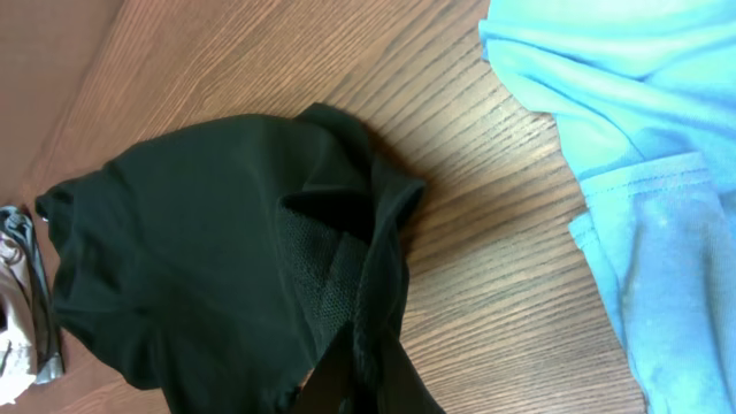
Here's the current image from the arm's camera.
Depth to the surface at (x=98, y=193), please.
0.472 metres from the camera.
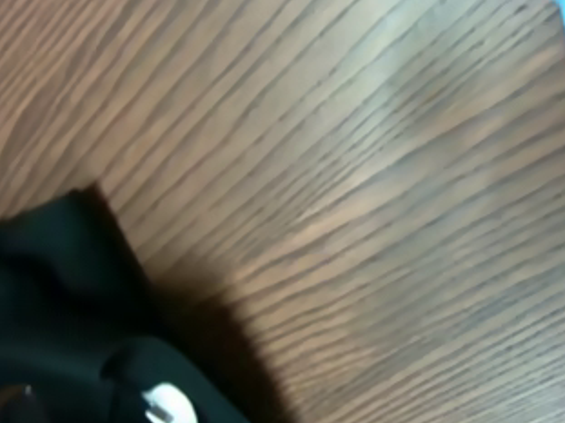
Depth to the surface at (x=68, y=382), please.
0.290 metres from the camera.
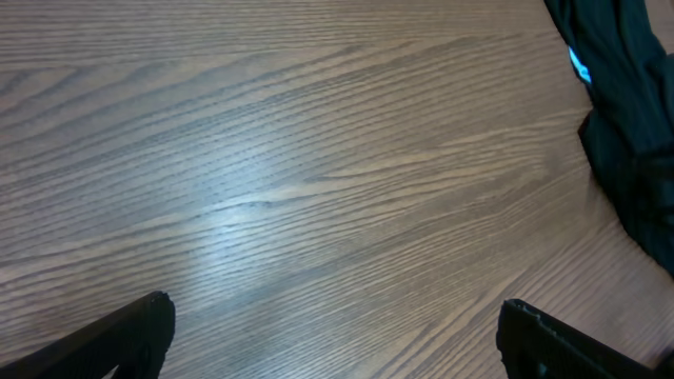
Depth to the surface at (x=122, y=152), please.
0.246 metres from the camera.
